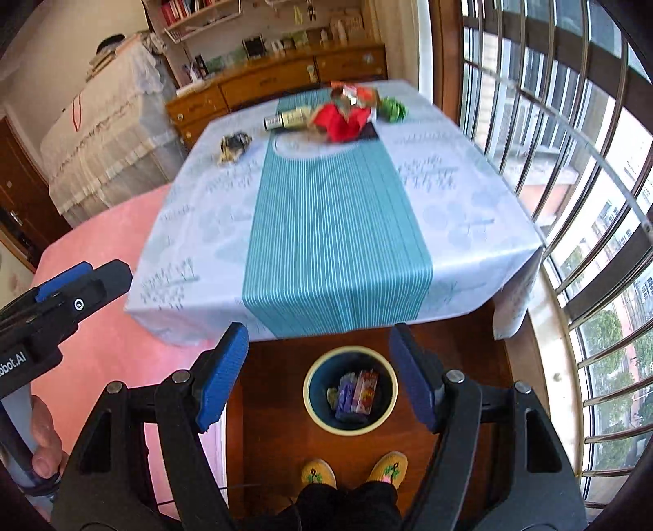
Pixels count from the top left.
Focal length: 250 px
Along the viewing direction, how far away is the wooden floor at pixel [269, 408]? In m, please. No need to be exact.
Roughly 0.78 m.
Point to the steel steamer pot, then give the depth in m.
Not visible.
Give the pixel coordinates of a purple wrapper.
[346, 398]
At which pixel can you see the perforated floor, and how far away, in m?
No perforated floor in this image.
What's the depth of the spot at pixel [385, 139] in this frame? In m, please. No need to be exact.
Roughly 0.43 m.
